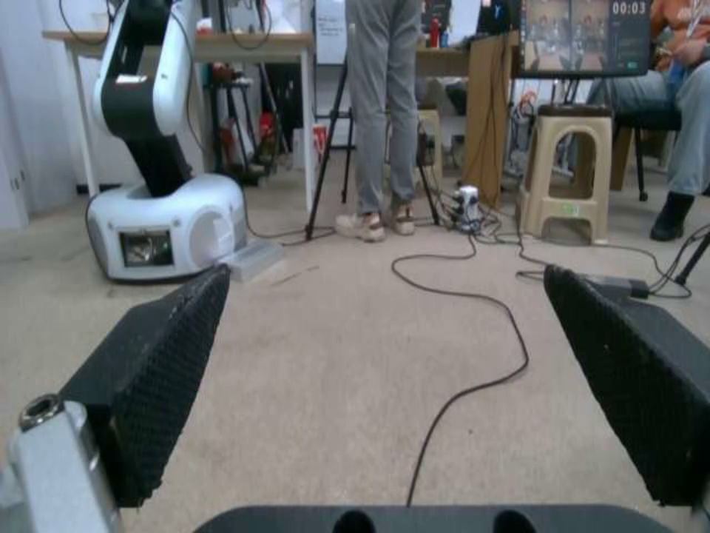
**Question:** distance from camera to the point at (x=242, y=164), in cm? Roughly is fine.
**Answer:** Approximately 210 cm.

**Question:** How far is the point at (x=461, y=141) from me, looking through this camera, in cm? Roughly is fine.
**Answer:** Approximately 305 cm.

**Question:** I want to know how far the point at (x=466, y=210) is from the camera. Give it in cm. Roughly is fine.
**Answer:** Approximately 180 cm.

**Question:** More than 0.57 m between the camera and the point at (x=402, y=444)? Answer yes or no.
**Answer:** Yes.

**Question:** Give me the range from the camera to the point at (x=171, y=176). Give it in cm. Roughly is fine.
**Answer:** Approximately 119 cm.

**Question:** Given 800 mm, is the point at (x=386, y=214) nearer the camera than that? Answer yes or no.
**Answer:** No.

